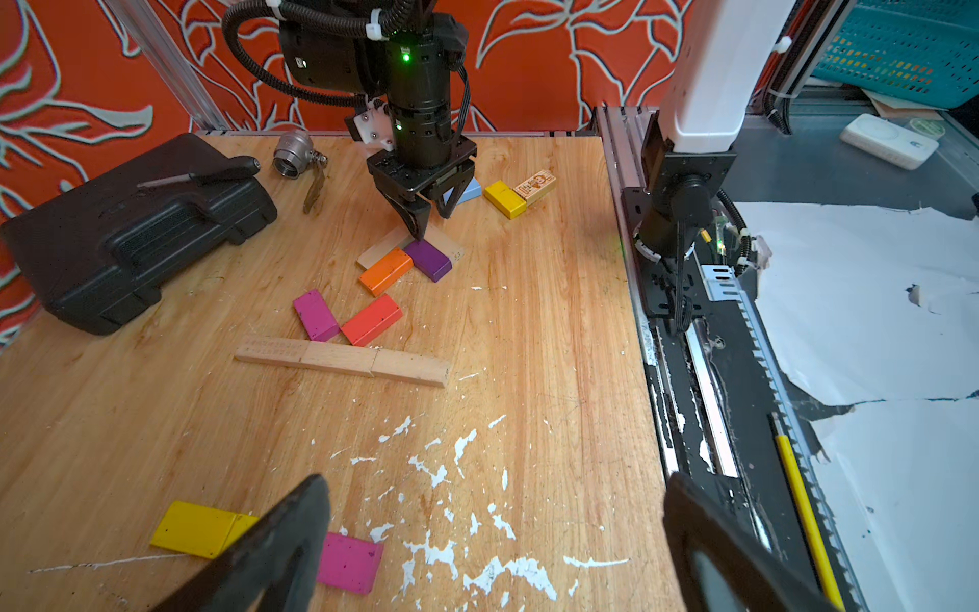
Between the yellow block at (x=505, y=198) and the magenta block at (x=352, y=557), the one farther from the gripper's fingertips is the yellow block.
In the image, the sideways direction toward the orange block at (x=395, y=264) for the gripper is left.
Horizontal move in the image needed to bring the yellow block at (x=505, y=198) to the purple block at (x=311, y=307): left.
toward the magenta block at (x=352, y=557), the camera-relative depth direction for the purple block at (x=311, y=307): closer
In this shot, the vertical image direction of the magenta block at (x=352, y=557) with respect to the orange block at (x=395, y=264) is down.
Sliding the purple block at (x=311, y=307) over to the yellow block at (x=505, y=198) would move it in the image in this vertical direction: up.
